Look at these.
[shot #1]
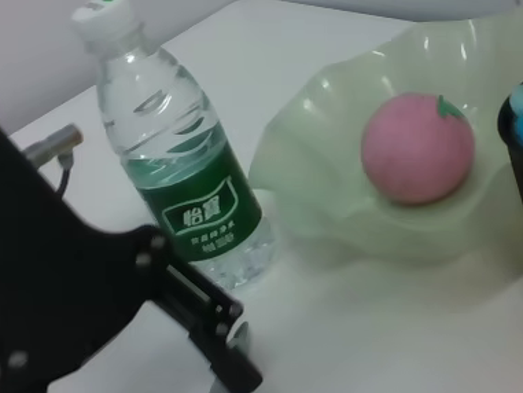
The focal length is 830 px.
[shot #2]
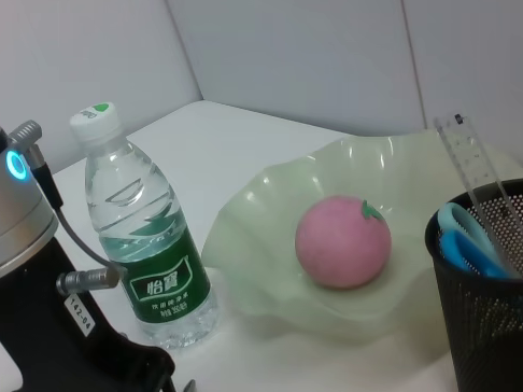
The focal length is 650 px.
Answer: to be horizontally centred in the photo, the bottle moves right.
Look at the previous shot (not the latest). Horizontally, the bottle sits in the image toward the left.
